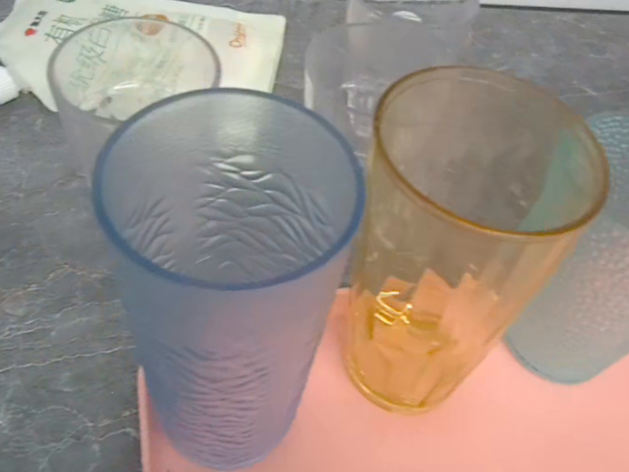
> Depth to pixel (441, 99), please.
Approximately 23.9 centimeters.
> Pixel (441, 99) to pixel (261, 396), how far?
12.6 centimeters
> Which is nearest the camera out of pixel (365, 349) and pixel (199, 427)?
Going with pixel (199, 427).
